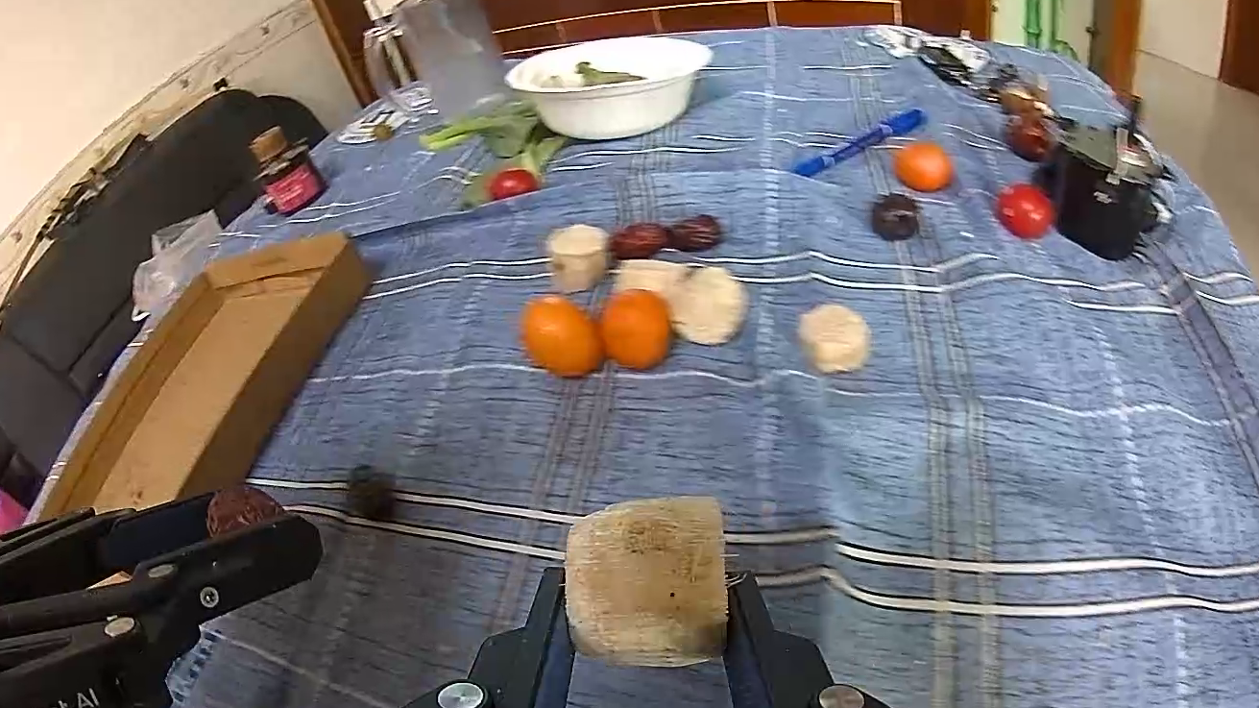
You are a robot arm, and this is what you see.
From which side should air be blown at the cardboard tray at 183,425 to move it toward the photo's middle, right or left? left
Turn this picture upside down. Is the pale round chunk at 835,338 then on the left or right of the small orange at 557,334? left
